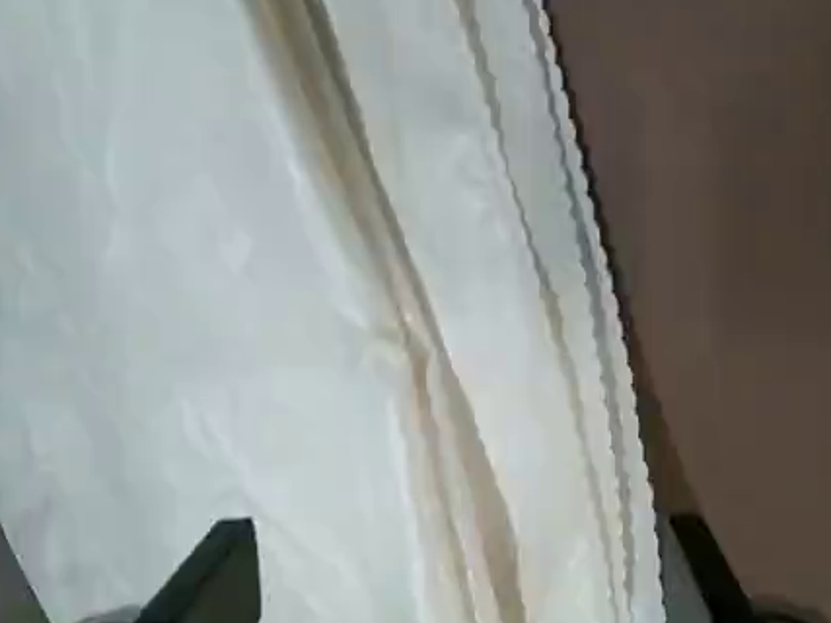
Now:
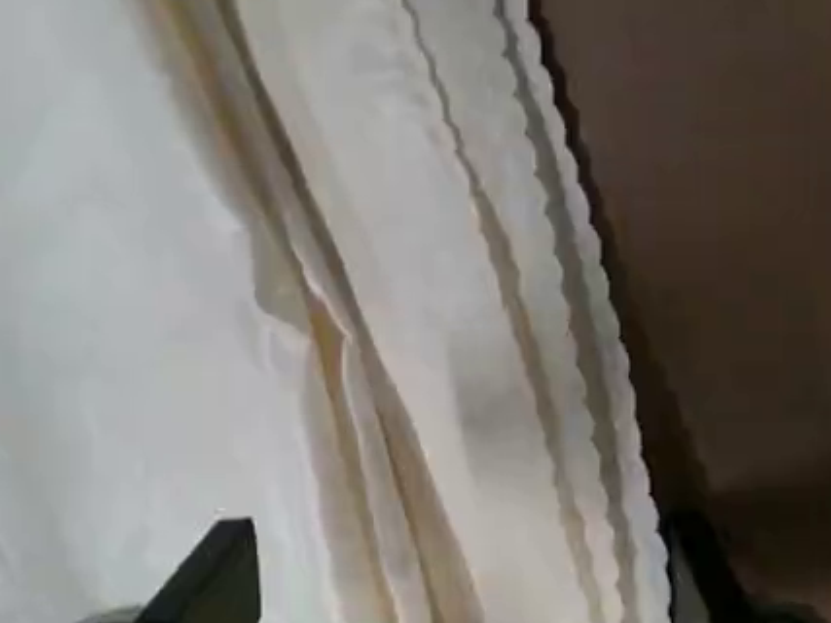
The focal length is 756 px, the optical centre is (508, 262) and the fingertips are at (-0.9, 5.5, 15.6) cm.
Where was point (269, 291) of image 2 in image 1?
[378, 322]
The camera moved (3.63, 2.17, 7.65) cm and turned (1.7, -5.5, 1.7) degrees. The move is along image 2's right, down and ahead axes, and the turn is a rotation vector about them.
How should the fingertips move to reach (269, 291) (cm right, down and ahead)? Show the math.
Match in image 1: (378, 322)
Lens distortion: small
With the camera's turn undone = (378, 322) rotated by (-1.7, 5.5, -1.7) degrees = (454, 347)
Parallax in x = 454 - 269 = 185 px
Pixels from centre = 454 - 508 = -54 px
Depth = (focal length * move right - pixels from centre * move ahead) / parallax = (756 * 3.63 - (-54) * 7.65) / 185 = (2744.28 - (-413.1)) / 185 = 3157.38 / 185 = 17.1 cm
Right of the camera = (x - centre x) * depth / focal length = (269 - 508) * 17.1 / 756 = -5.4 cm
Down from the camera = (y - centre y) * depth / focal length = (291 - 262) * 17.1 / 756 = 0.7 cm
Offset = (right, down, depth) - fingertips = (-5.4, 0.7, 17.1) - (-0.9, 5.5, 15.6) = (-4.5, -4.8, 1.5) cm
Between the fingers? no
